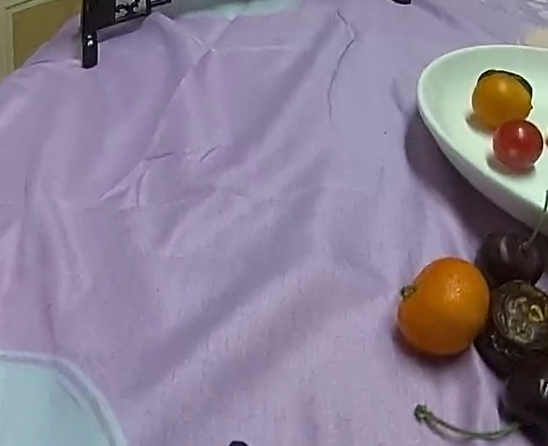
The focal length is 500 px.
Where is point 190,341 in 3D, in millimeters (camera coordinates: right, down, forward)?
(-34, 45, 194)

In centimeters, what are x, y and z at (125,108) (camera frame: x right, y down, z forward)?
(-11.7, -8.9, 37.1)

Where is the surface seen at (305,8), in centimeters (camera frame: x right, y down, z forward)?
(2.3, -25.0, 54.9)

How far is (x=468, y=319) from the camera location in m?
0.16

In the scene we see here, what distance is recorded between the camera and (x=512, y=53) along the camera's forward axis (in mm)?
348

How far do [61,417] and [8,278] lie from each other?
10.0cm

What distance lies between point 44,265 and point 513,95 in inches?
11.15

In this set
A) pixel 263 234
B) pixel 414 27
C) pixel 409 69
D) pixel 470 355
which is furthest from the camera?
pixel 414 27

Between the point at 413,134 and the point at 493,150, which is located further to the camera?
the point at 413,134

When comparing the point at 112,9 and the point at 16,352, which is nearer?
the point at 16,352

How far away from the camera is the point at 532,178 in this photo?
0.841ft

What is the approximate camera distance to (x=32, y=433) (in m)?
0.17

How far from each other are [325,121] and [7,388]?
238 mm

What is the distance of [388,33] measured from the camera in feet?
1.53

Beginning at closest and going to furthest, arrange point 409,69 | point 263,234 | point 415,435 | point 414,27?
1. point 415,435
2. point 263,234
3. point 409,69
4. point 414,27

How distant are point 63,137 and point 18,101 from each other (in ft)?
0.42

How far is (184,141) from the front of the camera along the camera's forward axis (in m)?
0.31

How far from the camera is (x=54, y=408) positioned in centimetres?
17.4

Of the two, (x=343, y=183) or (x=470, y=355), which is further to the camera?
(x=343, y=183)

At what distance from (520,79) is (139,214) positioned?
0.26 m

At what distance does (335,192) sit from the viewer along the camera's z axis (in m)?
0.26

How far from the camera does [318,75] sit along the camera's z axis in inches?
14.68

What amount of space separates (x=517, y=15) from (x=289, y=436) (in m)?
0.59
